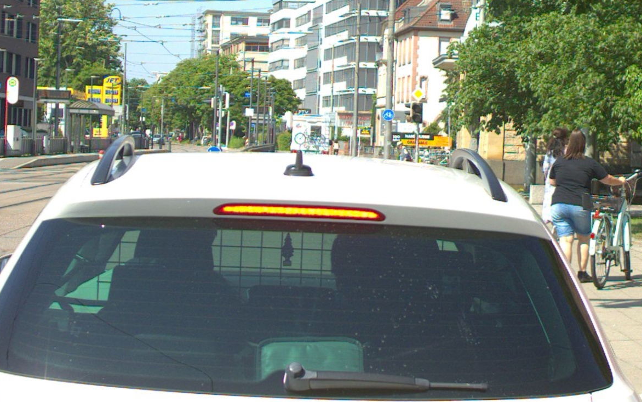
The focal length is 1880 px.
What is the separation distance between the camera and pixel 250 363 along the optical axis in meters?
3.81

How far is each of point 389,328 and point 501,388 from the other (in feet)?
0.82

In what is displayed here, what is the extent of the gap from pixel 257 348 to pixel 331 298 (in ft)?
0.58

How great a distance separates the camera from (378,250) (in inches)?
157

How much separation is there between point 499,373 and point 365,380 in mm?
275

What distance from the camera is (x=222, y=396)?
3.53 metres

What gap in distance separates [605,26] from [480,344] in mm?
35302

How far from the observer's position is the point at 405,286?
12.6 feet

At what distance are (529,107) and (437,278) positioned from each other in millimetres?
48483

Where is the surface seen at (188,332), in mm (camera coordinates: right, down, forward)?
(-259, 255, 3692)

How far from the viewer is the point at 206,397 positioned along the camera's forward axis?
3.56 metres

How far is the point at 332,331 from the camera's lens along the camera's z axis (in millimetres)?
3888

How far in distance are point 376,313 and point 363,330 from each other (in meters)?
0.20

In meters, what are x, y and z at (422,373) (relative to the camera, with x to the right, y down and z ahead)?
(0.20, 0.35, 3.80)

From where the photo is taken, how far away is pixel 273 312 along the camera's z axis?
3.69m

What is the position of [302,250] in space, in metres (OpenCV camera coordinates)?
(-0.04, 0.10, 3.94)

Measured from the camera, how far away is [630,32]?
37.8m

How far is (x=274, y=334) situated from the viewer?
3725 mm
